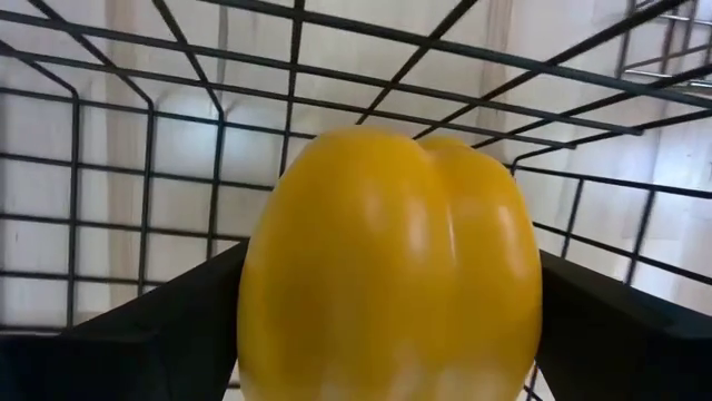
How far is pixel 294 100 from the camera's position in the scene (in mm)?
129

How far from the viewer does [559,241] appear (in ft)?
0.648

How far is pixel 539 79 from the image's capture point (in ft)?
0.590

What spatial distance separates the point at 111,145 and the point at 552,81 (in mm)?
207

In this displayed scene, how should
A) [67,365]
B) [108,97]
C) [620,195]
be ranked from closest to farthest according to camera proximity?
1. [67,365]
2. [108,97]
3. [620,195]

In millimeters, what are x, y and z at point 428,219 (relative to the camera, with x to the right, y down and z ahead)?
(15, 4, 72)

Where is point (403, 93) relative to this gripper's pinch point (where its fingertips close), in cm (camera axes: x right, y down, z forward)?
(1.2, -6.7, 6.1)

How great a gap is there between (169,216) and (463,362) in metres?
0.138

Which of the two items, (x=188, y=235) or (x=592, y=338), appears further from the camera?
(x=188, y=235)

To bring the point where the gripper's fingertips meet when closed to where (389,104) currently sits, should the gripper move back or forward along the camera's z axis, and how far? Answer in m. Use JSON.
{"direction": "forward", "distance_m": 0.061}

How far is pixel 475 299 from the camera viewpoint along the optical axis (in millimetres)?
73

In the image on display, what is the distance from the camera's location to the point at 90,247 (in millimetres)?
157

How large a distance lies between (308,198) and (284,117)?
0.100 meters

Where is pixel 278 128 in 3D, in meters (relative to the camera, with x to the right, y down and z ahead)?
(-0.034, -0.031, 0.163)

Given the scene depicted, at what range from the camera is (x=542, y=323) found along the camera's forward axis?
86 mm

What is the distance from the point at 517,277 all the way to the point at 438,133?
11.1cm

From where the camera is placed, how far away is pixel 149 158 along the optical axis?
6.07 inches

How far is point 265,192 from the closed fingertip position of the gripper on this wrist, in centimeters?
8.0

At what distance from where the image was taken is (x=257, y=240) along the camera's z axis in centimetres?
7.9

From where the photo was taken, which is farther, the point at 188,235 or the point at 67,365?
the point at 188,235

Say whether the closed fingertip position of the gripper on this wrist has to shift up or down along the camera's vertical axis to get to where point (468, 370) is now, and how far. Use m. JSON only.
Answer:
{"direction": "down", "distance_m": 0.017}

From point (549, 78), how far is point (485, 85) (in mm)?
34

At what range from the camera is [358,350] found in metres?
0.069

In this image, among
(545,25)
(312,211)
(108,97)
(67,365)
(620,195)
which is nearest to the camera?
(67,365)

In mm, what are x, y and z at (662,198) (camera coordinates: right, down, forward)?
(175, 1, 204)

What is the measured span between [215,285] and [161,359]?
1.9 centimetres
